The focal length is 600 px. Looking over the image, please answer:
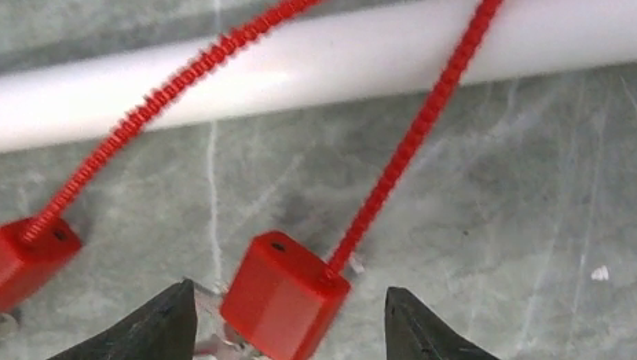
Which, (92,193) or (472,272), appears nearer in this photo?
(472,272)

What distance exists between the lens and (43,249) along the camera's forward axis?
0.647ft

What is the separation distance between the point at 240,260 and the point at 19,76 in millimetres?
94

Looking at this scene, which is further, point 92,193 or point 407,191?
point 92,193

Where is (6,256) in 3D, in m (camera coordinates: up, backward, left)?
(-0.024, -0.186, 0.099)

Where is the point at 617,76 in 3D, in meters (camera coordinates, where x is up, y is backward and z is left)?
(0.031, -0.181, -0.089)

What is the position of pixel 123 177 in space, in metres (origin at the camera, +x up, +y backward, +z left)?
(0.001, -0.214, 0.070)

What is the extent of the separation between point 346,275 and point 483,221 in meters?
0.048

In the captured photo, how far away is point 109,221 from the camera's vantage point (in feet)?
0.708

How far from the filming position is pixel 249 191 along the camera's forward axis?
0.205 m

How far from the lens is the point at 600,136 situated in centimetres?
18.3

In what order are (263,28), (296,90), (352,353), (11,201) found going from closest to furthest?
(263,28)
(296,90)
(352,353)
(11,201)

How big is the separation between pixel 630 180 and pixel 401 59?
8.0cm

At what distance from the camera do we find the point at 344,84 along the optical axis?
17.5cm

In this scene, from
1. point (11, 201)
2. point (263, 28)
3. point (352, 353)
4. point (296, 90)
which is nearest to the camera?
point (263, 28)

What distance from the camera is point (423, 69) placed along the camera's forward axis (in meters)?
0.171

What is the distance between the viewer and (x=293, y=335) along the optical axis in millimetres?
179

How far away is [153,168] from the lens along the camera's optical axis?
0.693ft

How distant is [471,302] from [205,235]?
0.093 metres

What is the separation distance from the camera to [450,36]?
16.6 cm

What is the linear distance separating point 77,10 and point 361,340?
15.2 cm

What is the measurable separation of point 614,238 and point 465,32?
81mm

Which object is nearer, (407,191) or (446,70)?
(446,70)
